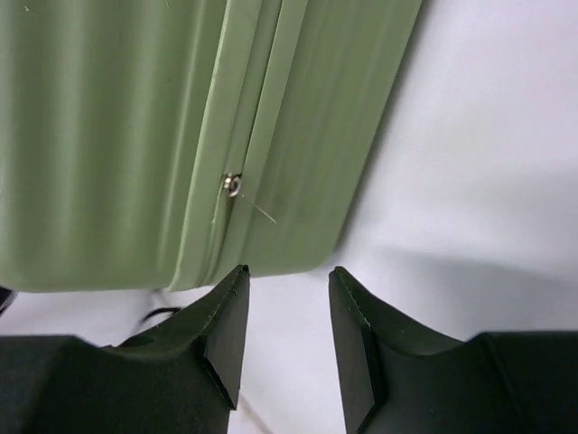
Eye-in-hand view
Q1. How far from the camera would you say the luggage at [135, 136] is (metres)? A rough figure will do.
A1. Around 0.18 metres.

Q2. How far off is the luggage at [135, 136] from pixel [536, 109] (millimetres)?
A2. ~211 millimetres

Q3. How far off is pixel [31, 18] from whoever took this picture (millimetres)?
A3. The camera is 142 millimetres from pixel [31, 18].

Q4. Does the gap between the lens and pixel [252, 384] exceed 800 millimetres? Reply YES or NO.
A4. NO

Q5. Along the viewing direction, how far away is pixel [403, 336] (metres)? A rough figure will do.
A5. 0.08 metres.

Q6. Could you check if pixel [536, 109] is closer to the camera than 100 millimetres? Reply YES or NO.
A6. NO

